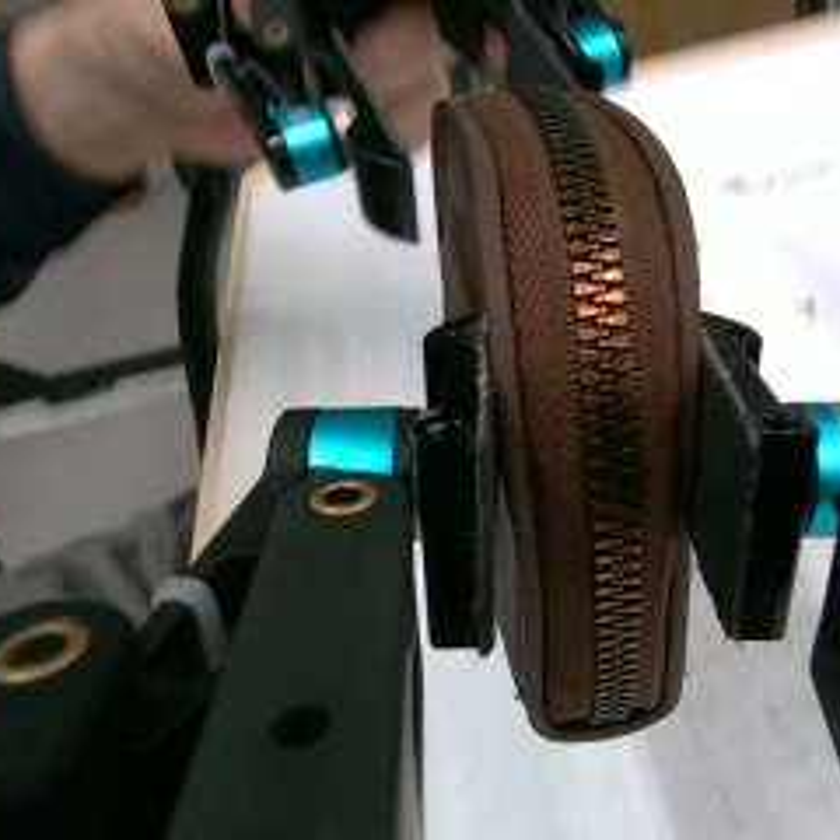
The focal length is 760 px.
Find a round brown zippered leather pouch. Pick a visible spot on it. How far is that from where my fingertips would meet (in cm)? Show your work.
Where the fingertips would meet: pixel (584, 463), depth ~ 11.2 cm
Round brown zippered leather pouch: pixel (565, 208), depth ~ 9.1 cm
Forward = object depth - fingertip depth = 9.1 - 11.2 = -2.1 cm
Right of the fingertips ~ -0.4 cm
Down from the fingertips ~ -3.2 cm
Straight-line distance = sqrt(forward**2 + right**2 + down**2) = sqrt((-2.1)**2 + (-0.4)**2 + (-3.2)**2) = 3.8 cm
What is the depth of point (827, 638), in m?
0.083
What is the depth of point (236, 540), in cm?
7.9
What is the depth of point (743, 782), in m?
0.190
